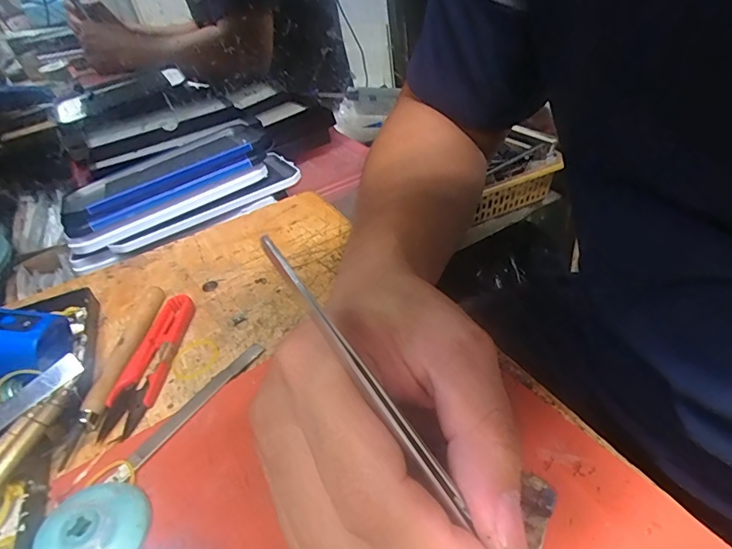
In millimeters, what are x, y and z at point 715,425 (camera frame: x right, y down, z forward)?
(206, 89, 263)

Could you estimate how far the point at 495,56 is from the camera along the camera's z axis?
1.008ft

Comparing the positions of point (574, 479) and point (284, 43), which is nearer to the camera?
point (574, 479)

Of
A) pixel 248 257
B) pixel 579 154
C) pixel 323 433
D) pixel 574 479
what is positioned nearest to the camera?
pixel 323 433

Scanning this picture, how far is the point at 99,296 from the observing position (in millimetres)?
338

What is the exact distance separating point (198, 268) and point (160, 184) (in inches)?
3.42

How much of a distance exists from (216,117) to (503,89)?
1.229 feet

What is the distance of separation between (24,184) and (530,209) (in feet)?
2.351

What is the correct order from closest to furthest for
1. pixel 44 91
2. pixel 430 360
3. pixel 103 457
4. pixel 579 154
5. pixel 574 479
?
pixel 430 360 < pixel 574 479 < pixel 103 457 < pixel 579 154 < pixel 44 91

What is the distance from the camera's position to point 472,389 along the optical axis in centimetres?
14.3

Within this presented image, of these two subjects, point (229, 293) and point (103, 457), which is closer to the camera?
point (103, 457)

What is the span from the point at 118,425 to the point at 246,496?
9.2 centimetres

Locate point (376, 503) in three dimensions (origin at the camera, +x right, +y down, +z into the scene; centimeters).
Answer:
(0.3, 5.6, 11.1)

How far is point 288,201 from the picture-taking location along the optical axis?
1.336 feet

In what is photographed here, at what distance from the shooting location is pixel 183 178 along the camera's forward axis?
1.274 feet

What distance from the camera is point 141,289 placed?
339 millimetres

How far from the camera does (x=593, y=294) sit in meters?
0.359

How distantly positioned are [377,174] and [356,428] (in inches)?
8.45

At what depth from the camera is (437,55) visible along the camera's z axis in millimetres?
339

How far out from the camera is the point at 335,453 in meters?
0.118

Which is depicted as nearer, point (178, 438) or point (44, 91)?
point (178, 438)

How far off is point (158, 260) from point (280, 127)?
0.690 ft

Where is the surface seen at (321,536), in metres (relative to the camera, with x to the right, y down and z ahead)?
(-0.012, 0.070, 0.122)
